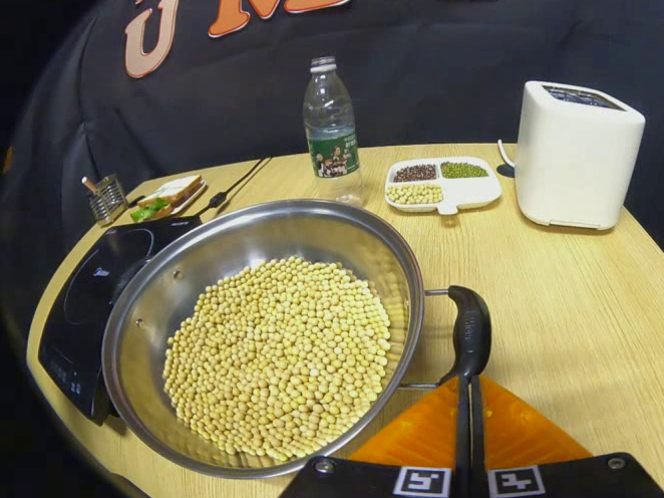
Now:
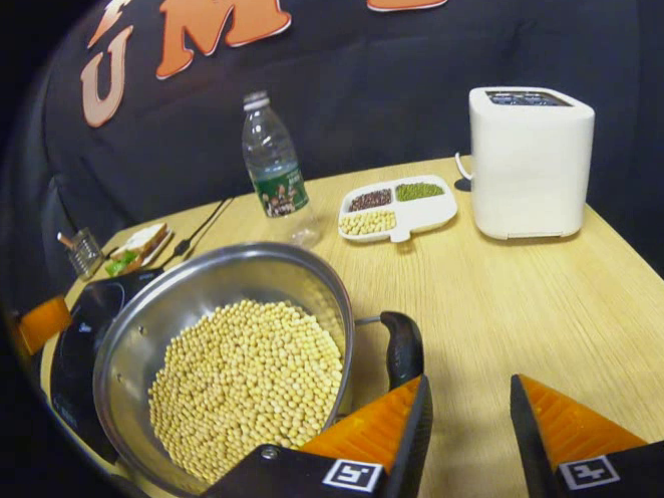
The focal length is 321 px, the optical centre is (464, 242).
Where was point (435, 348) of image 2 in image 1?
hidden
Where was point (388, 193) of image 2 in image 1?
[433, 169]
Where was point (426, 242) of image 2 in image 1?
[470, 219]
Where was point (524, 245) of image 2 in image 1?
[562, 233]
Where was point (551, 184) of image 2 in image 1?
[595, 180]
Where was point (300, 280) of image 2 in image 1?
[359, 243]
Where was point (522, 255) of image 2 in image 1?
[560, 241]
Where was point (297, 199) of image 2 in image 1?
[350, 162]
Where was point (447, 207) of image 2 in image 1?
[492, 189]
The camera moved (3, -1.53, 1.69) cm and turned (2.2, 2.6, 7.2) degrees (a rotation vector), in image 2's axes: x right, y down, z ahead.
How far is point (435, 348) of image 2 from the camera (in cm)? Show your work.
Match in image 1: hidden, so can't triangulate
Depth ≈ 23.8 cm
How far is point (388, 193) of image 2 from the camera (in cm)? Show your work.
Match in image 1: (433, 169)
Lens distortion: too large to triangulate
Depth ≈ 44.0 cm
